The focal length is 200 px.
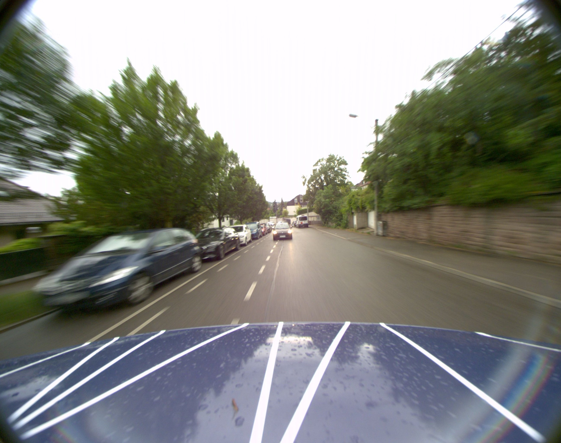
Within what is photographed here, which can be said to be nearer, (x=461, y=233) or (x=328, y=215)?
(x=461, y=233)

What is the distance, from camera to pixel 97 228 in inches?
406

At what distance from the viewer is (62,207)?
1241 cm

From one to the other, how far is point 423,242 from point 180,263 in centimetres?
1106

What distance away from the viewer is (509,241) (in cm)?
610

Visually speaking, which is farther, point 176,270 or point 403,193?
point 403,193

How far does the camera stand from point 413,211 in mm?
10869

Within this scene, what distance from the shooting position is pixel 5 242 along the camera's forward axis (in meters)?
11.0

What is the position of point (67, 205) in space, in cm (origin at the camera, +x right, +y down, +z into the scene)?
(-1354, -115, 1246)

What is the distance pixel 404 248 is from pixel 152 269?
9.63m

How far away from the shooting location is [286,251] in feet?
34.4

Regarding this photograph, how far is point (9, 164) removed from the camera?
4762mm

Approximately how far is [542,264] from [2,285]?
55.3ft

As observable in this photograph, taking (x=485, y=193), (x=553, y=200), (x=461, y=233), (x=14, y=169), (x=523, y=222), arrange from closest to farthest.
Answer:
1. (x=14, y=169)
2. (x=553, y=200)
3. (x=523, y=222)
4. (x=485, y=193)
5. (x=461, y=233)

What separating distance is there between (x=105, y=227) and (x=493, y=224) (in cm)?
1683

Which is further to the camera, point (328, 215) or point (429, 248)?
point (328, 215)

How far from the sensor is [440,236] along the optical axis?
29.2ft

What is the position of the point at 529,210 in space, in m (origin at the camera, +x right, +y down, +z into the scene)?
(7.07, -0.38, 5.62)

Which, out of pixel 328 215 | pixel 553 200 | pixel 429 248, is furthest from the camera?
pixel 328 215

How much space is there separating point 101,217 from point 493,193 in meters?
18.3

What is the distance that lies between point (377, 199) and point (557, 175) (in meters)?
8.32

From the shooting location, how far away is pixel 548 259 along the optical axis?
517cm

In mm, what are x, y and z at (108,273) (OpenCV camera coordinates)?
(-3419, 986, 3892)
